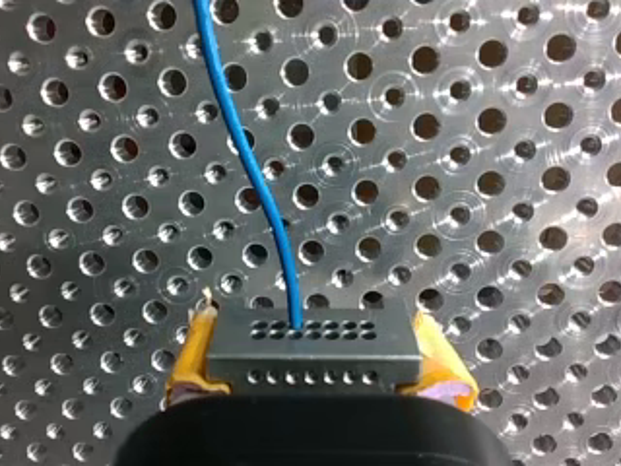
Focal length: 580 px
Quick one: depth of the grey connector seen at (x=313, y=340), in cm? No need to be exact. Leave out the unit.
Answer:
11
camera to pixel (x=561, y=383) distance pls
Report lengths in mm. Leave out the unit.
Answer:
211
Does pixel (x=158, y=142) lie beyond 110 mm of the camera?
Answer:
Yes.
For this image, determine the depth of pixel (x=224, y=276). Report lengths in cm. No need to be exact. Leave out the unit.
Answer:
21
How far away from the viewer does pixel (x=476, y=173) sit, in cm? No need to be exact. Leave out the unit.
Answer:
19
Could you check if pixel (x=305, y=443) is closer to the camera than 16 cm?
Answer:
Yes.
